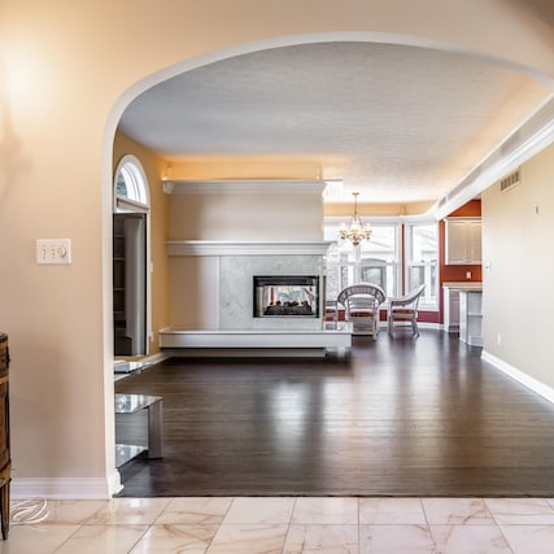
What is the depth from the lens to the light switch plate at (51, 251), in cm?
262.7
